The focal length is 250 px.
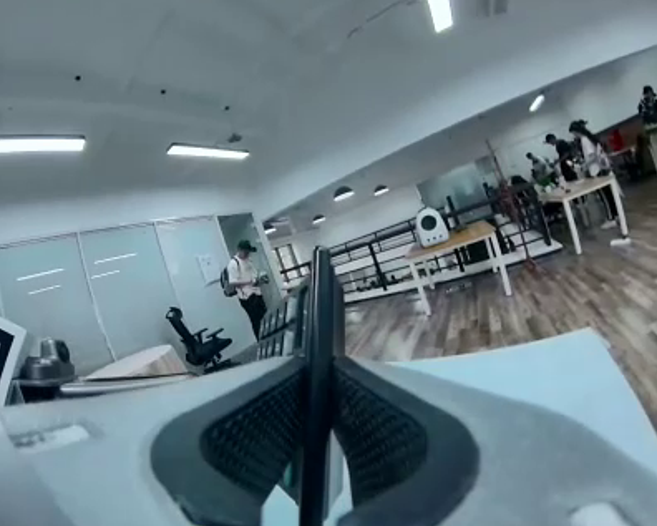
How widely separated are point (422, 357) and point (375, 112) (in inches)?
132.41

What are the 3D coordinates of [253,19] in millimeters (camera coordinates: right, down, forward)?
(-775, -2467, 1796)

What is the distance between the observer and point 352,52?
2742mm

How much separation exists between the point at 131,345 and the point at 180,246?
5.041ft

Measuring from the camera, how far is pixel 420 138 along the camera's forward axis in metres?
3.180

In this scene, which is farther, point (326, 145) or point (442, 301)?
point (326, 145)

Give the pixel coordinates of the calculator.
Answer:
(319,354)

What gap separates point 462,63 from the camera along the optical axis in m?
2.590

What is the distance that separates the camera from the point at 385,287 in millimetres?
4084

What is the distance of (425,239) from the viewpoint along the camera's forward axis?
2.587 m

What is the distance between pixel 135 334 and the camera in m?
2.627

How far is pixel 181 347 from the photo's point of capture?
121.79 inches

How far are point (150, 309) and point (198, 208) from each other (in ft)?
5.814

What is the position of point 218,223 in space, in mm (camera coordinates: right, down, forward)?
(-1889, -653, 4029)

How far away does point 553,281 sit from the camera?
2.063 meters

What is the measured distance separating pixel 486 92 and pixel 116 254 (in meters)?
5.306

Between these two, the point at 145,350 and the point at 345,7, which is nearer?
the point at 345,7

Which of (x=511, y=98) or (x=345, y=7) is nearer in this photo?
(x=345, y=7)
